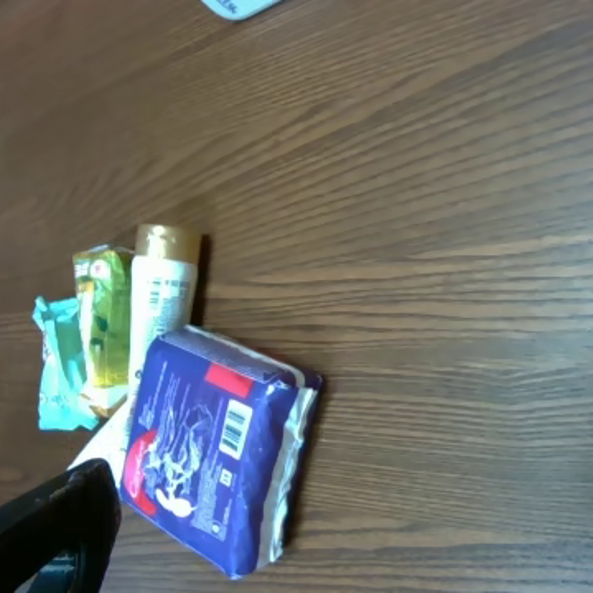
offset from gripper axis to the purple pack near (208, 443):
0.10 m left; 0.15 m down
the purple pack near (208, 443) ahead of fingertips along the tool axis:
0.19 m
